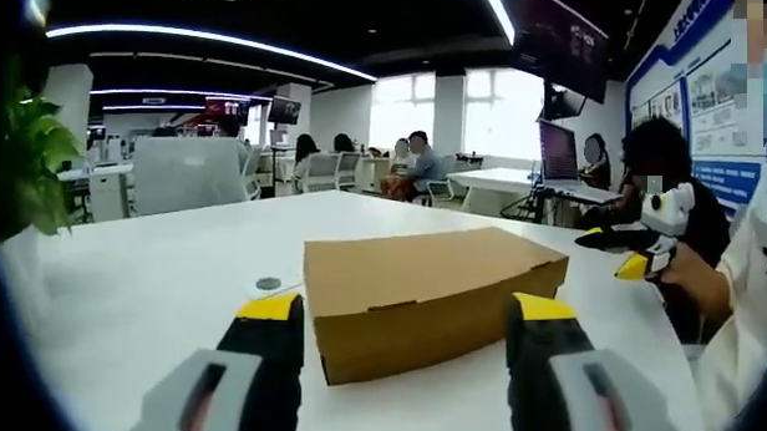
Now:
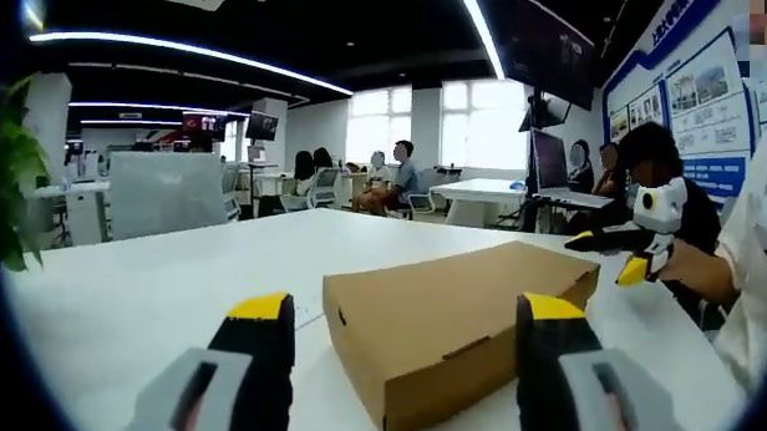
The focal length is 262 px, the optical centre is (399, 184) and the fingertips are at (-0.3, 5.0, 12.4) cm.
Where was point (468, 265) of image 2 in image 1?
[440, 244]
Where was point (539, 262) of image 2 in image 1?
[509, 246]
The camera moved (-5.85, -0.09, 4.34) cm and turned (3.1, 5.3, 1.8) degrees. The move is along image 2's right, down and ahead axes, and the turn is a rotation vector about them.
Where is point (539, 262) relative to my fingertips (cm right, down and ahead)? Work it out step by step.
Same point in image 1: (509, 246)
Lens distortion: too large to triangulate
Estimated depth ~ 28.6 cm
Right of the camera ~ 17.6 cm
Down from the camera ~ 9.8 cm
From the fingertips = (right, down, depth) - fingertips = (17.6, 9.8, 28.6) - (-0.3, 5.0, 12.4) = (17.9, 4.8, 16.2) cm
Between the fingers? no
